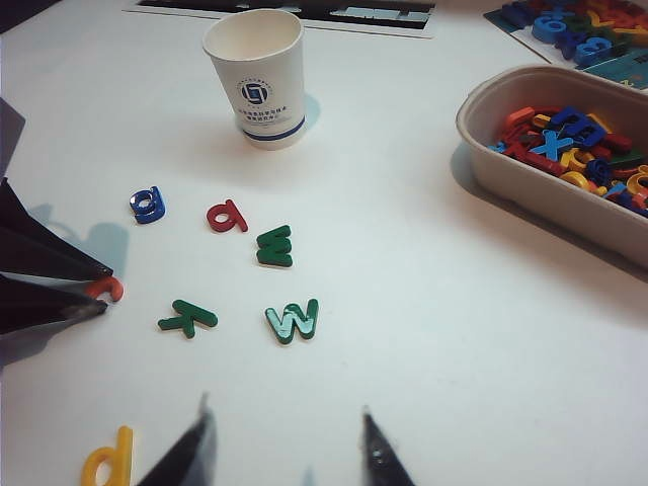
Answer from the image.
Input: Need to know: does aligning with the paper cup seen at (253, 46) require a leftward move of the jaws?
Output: Yes.
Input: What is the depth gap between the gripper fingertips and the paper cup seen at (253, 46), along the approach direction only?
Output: Approximately 0.329 m.
